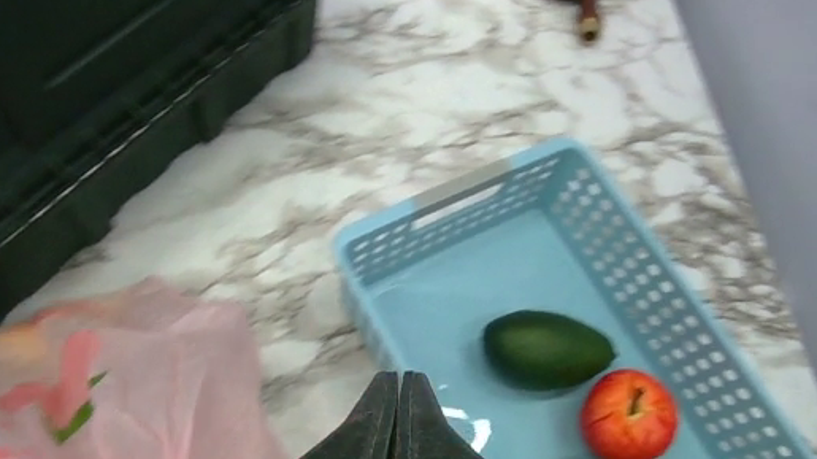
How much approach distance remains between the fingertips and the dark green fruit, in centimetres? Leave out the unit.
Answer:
16.9
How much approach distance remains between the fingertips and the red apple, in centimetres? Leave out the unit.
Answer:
12.8
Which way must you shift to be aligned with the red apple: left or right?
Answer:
right
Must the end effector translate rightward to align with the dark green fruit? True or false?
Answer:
True.
